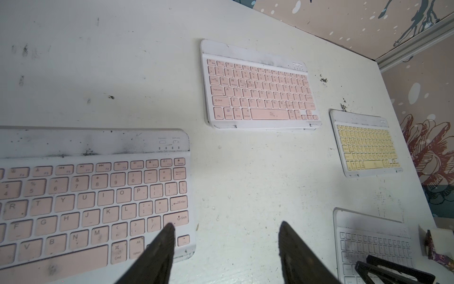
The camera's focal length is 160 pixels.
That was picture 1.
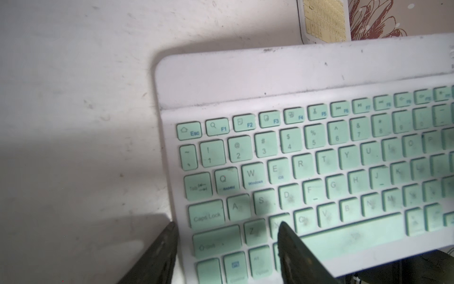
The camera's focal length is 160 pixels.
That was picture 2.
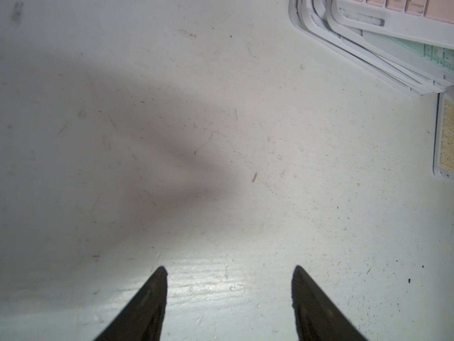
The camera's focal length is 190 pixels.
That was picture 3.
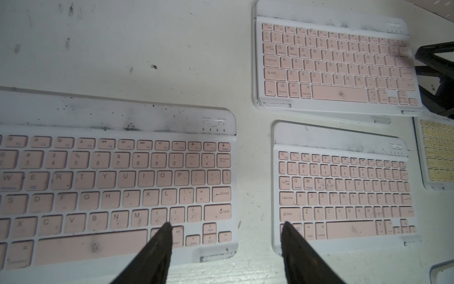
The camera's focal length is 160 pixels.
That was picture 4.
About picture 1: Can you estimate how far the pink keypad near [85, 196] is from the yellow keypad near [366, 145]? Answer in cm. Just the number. 54.3
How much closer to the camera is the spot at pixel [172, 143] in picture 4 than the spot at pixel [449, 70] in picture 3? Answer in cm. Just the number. 6.5
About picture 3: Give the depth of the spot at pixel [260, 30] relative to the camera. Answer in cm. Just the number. 15.3
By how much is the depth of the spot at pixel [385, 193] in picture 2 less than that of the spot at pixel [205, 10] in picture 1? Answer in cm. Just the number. 19.7
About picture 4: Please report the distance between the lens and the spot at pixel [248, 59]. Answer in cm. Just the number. 20.6
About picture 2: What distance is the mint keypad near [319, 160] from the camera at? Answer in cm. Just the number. 10.1
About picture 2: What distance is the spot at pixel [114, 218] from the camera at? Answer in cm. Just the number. 7.9
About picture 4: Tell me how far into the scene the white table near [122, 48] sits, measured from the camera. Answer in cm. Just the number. 16.9
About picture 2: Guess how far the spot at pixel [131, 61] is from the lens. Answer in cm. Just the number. 8.6
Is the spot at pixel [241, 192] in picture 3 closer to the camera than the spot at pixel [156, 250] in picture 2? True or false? False.
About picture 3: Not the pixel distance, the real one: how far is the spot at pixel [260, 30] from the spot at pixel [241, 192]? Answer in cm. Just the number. 12.3
